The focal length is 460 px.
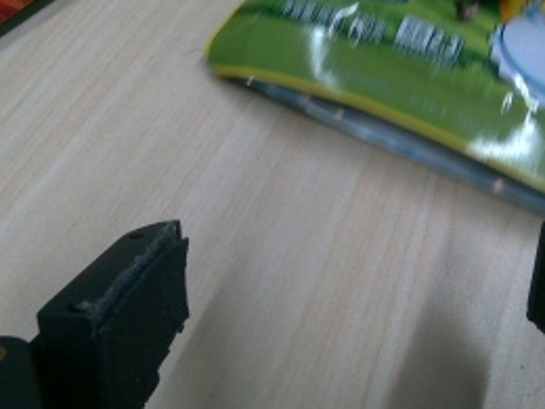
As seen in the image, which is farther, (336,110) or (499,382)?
(336,110)

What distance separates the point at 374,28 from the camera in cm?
12.8

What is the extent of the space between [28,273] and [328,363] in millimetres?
78

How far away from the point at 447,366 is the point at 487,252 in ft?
0.11

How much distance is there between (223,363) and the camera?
0.11m

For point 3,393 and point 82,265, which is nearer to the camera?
point 3,393

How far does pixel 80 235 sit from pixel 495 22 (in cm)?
13.2

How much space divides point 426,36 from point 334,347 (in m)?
0.09

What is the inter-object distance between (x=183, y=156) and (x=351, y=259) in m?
0.06

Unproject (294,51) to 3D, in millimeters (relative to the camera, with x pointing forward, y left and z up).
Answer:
(131, -7, 44)

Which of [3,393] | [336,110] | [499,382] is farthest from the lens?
[336,110]

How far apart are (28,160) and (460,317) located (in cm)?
12.6

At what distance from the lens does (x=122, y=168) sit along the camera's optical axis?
0.13 meters

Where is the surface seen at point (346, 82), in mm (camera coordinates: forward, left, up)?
(125, -21, 33)

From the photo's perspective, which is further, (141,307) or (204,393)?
(204,393)

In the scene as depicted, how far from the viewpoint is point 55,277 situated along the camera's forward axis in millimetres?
119

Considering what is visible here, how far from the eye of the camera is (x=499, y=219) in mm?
126

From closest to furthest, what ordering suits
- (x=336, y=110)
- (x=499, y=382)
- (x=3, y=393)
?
(x=3, y=393) < (x=499, y=382) < (x=336, y=110)

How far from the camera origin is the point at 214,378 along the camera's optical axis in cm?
10.8

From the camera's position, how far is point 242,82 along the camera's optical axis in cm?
14.9

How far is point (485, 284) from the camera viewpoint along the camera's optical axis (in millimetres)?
117

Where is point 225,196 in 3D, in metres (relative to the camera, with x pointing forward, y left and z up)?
(0.130, 0.013, 0.002)

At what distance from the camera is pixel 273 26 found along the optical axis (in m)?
0.14
